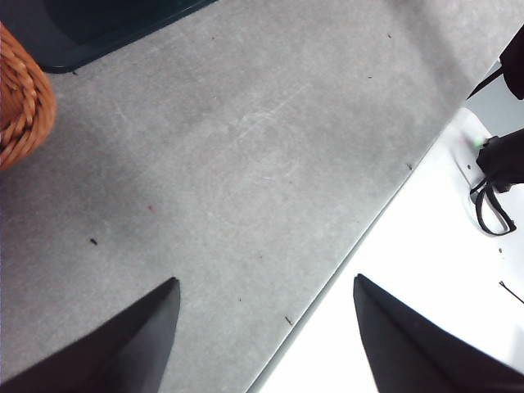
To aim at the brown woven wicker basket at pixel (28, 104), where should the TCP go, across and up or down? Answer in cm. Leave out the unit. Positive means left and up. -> [12.6, 4.8]
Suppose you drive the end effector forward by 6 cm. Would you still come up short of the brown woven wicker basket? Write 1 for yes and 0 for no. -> 1
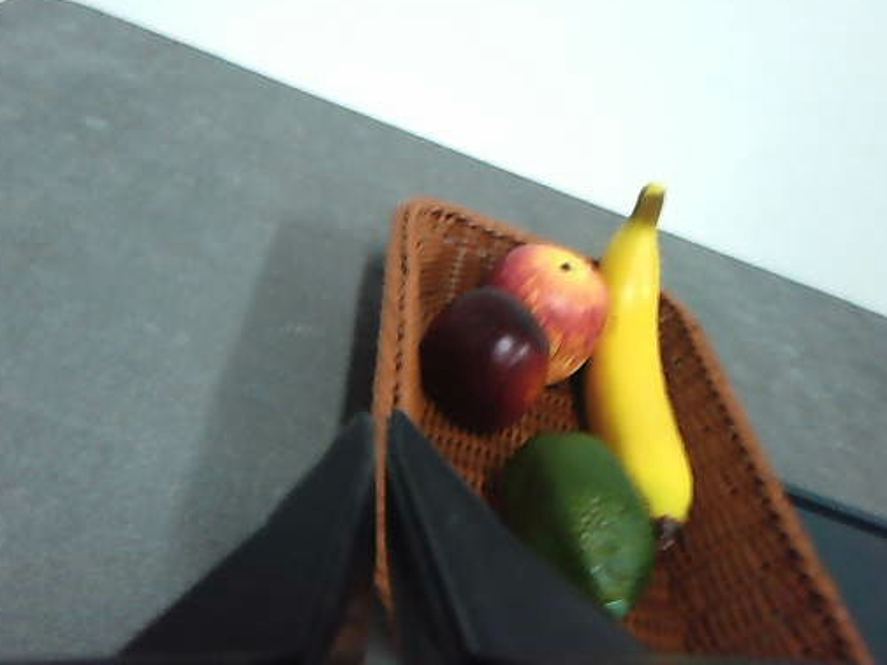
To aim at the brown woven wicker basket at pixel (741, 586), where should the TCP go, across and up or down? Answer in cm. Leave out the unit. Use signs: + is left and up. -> [-15.4, -18.8]
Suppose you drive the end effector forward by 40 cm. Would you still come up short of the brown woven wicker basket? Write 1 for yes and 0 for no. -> 0
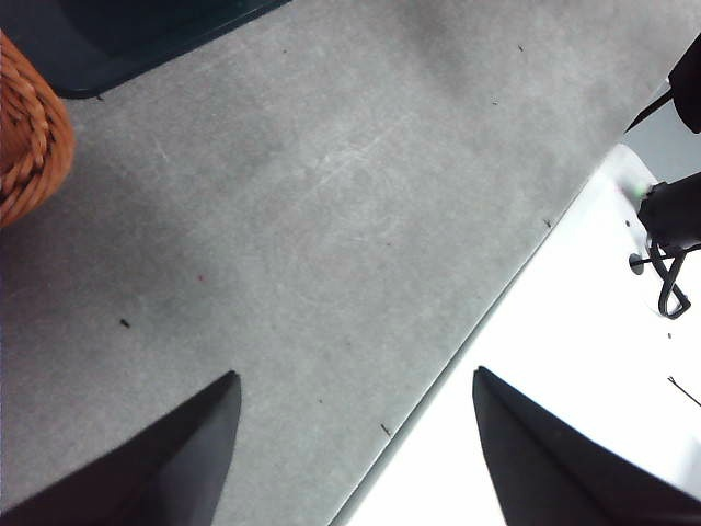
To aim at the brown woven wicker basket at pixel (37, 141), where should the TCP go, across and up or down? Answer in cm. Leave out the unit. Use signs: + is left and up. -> [12.6, 4.7]
